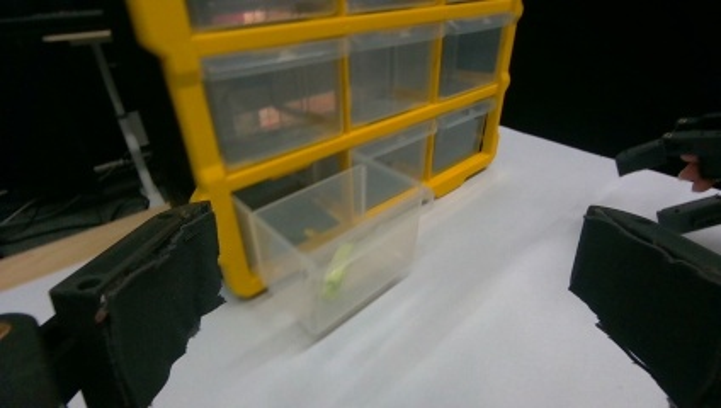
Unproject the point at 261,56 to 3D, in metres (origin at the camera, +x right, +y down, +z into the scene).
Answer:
(-0.066, -0.098, 0.244)

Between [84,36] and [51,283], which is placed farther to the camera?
[84,36]

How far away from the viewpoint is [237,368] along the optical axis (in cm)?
27.1

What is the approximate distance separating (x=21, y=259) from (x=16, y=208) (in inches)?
57.69

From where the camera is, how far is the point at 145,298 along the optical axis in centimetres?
6.4

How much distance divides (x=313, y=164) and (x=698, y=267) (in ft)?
0.923

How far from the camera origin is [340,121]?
32.6 centimetres

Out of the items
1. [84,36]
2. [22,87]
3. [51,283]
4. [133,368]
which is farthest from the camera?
[22,87]

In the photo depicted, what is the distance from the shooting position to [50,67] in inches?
50.56

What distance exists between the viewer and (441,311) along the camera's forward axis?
31.2cm

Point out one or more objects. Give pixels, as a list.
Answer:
- small clear plastic drawer [340,247]

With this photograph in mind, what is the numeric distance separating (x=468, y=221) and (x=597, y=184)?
0.206 m

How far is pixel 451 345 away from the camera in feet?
0.933

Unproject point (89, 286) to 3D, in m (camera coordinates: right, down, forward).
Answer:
(-0.044, 0.013, 0.059)

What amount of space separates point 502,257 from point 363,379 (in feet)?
0.623

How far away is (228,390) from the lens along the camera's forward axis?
0.257 m

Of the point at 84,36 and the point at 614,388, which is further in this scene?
the point at 84,36

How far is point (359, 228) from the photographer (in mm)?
243
